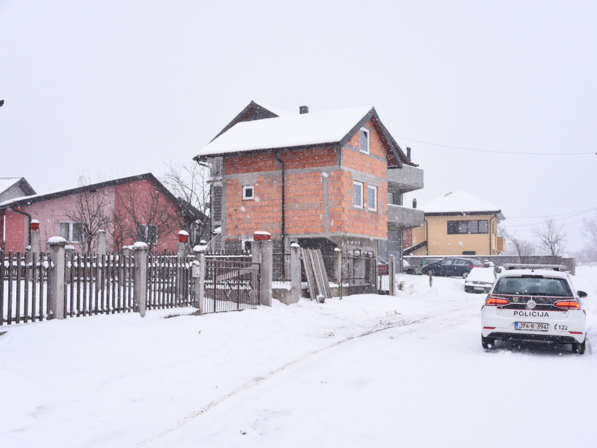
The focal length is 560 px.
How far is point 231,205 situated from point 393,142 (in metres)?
9.56

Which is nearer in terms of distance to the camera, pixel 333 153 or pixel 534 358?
pixel 534 358

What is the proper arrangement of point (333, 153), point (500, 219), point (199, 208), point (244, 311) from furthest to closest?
point (500, 219)
point (199, 208)
point (333, 153)
point (244, 311)

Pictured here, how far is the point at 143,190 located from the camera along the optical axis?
117ft

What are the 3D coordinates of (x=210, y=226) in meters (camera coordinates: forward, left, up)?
(33.67, 5.30, -0.13)

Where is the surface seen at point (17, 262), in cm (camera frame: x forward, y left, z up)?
(910, 455, -62)

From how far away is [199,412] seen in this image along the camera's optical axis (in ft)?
21.7

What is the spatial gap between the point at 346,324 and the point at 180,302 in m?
4.44

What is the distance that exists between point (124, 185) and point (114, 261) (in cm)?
2467

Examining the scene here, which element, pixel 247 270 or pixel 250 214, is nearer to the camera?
pixel 247 270

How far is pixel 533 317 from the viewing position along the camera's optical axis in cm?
974

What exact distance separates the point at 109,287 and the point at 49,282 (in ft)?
4.47

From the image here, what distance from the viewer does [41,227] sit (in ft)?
109

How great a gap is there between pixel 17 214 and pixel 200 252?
26072 mm

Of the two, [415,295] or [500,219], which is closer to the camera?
[415,295]

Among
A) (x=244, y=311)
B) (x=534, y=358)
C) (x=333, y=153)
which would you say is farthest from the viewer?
(x=333, y=153)

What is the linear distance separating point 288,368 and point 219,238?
62.4 feet

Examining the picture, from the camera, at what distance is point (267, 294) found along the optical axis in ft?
51.8

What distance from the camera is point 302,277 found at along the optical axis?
19.8 m

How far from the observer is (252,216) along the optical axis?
26234 millimetres

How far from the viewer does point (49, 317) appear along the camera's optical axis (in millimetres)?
9606

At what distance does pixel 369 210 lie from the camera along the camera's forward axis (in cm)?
2641

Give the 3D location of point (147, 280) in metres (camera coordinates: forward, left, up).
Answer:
(11.92, 3.22, -1.20)
